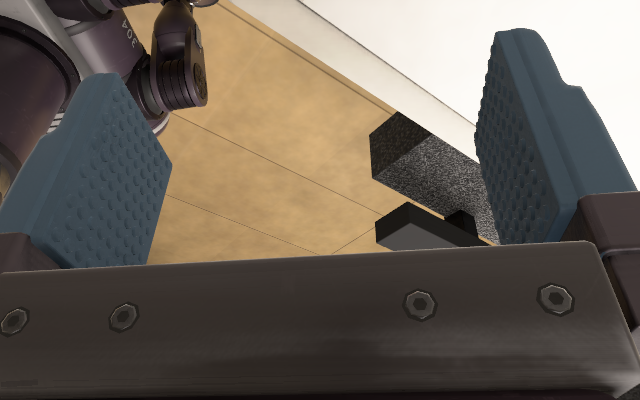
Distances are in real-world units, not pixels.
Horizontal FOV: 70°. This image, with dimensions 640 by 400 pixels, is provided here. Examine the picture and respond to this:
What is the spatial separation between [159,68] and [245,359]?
0.906 metres

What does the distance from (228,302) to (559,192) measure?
2.30 inches

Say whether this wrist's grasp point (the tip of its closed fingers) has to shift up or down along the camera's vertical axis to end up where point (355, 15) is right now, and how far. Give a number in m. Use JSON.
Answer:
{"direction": "up", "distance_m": 0.138}

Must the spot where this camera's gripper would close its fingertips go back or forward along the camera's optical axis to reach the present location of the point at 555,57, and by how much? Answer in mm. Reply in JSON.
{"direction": "forward", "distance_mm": 309}

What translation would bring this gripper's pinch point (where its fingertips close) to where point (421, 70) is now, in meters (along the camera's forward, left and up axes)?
(0.324, -0.104, 0.102)

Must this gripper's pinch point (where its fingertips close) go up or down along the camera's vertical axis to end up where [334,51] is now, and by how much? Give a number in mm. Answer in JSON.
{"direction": "up", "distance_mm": 124}

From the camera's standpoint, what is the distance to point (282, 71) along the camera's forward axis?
149.1cm

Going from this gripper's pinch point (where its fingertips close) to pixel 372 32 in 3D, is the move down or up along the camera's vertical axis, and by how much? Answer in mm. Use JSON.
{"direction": "up", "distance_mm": 128}

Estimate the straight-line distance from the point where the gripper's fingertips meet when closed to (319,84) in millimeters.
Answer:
1448

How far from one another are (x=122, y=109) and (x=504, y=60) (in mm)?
95

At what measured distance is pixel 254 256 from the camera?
2471 mm

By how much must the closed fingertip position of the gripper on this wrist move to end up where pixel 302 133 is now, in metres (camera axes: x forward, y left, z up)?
(1.588, 0.063, 0.224)

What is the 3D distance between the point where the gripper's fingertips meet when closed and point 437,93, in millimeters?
378

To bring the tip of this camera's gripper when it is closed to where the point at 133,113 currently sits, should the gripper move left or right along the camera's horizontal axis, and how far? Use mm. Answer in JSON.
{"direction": "left", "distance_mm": 48}

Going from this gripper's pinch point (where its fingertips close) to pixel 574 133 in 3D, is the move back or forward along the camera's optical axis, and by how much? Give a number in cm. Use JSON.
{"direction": "back", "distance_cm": 4.4}

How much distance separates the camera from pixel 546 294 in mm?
61

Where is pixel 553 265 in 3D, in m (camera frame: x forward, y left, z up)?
(0.064, -0.033, -0.009)

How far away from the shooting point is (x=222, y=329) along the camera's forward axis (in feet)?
0.212

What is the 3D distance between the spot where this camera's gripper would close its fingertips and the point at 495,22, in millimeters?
350

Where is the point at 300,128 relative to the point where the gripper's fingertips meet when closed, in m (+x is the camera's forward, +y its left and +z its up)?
(1.567, 0.069, 0.240)
